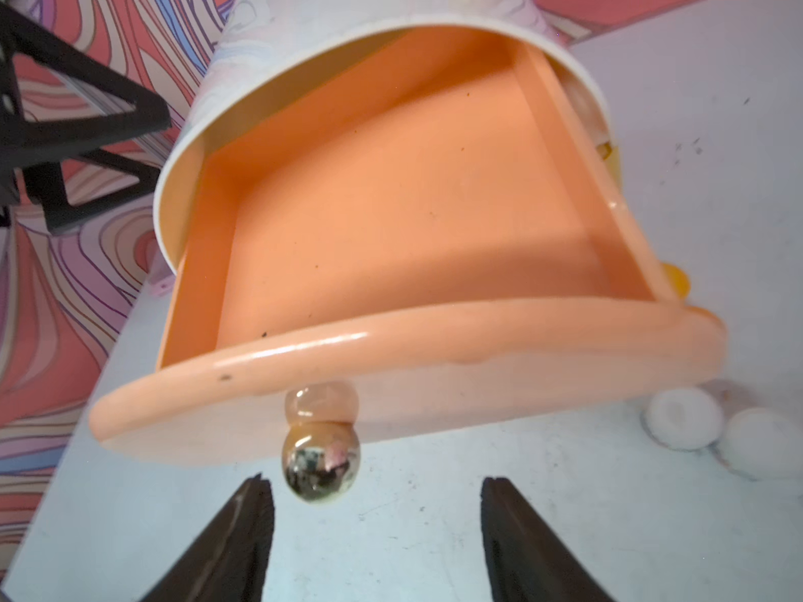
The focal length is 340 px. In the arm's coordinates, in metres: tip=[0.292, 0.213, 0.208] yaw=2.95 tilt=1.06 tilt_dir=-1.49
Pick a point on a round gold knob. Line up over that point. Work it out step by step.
Round gold knob: at (320, 455)
Where the gripper would land: (503, 513)
Error right in the image ≈ -0.013 m
Error up in the image ≈ 0.010 m
Image right, in the arm's axes = (cos(yaw), sin(yaw)) = (cos(2.95), sin(2.95)) = (-0.982, 0.190)
Image up, in the arm's axes = (-sin(yaw), cos(yaw)) = (-0.190, -0.982)
Move = error right × image right + error up × image up = -0.013 × (-0.982, 0.190) + 0.010 × (-0.190, -0.982) = (0.011, -0.012) m
Target = tip + move = (0.292, 0.213) + (0.011, -0.012) = (0.303, 0.201) m
Distance to move = √(0.011² + (-0.012)²) = 0.016 m
Lined up before the move (within 0.02 m)? 0.016 < 0.02, so yes
